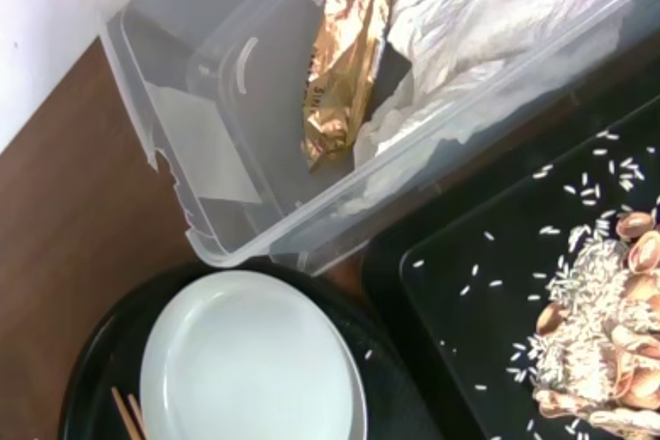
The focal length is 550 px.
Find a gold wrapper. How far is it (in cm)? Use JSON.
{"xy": [348, 45], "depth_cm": 31.6}
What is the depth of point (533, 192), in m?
0.308
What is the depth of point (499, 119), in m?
0.287
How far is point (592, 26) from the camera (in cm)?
20.9
